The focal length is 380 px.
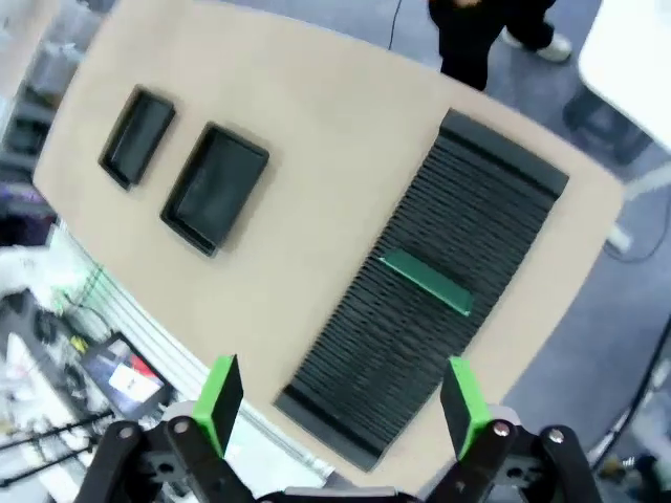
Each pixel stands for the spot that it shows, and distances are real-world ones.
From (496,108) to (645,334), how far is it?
1302mm

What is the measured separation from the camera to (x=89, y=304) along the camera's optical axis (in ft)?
2.93

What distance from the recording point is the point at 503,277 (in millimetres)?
449

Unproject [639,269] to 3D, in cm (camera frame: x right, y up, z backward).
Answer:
(119.1, -3.0, -111.7)

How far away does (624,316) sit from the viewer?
1139mm

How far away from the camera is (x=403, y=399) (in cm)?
49.0

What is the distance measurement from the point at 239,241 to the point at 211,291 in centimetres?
10.1

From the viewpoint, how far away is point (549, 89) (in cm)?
116.9

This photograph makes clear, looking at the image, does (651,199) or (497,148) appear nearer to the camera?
(497,148)

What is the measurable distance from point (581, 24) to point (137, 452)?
183.0cm

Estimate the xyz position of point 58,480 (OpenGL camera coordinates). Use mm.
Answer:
(-920, -728, -842)

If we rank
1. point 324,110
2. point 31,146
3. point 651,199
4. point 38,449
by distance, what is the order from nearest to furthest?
point 324,110, point 38,449, point 651,199, point 31,146

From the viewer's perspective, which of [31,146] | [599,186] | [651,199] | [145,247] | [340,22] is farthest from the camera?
[31,146]

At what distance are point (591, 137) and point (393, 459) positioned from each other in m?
1.32

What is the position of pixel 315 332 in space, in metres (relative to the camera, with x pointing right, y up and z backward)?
(-0.029, -0.105, -0.551)

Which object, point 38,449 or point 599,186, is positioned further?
point 38,449

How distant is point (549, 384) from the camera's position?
1237mm

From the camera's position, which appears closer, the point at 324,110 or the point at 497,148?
the point at 497,148

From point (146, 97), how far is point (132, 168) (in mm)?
151

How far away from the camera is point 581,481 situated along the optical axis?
0.07 m

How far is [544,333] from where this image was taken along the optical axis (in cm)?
45.0

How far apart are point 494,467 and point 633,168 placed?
61.12 inches

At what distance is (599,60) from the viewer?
0.41 meters
